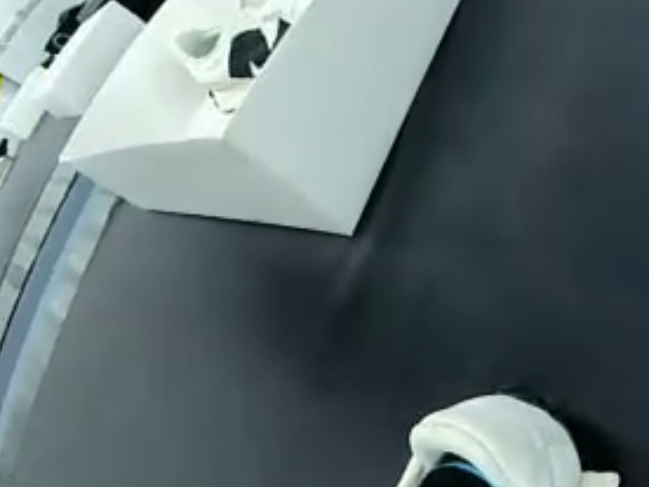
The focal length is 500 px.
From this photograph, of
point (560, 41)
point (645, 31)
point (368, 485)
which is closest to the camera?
point (368, 485)

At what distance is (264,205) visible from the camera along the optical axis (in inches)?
15.69

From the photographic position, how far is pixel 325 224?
1.256 feet

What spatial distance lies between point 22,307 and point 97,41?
71.2 cm

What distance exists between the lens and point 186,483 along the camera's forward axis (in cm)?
37.1

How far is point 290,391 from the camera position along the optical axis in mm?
349

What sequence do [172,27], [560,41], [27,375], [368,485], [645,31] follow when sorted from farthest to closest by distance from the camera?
[27,375] → [172,27] → [560,41] → [645,31] → [368,485]

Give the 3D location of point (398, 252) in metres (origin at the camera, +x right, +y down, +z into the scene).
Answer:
(0.052, 0.006, 0.348)

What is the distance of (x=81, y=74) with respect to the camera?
115.2 cm

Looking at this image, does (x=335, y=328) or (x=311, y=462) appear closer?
(x=311, y=462)

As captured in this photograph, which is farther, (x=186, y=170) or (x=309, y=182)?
(x=186, y=170)

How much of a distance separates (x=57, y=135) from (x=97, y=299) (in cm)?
99.1

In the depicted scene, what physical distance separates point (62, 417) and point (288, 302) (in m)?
0.406

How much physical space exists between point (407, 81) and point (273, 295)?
0.213 meters

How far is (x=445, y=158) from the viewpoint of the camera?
36.2 cm

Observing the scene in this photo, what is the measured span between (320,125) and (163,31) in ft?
1.328

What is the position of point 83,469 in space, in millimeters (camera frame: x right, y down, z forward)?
(-287, 250, 484)

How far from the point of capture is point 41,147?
1467 mm

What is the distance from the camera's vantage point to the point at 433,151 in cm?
37.3

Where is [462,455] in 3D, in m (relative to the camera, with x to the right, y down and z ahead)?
(0.048, 0.073, 0.156)

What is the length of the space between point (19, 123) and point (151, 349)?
80.29 inches

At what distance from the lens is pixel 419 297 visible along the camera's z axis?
32.1 centimetres

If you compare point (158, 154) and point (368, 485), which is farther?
point (158, 154)
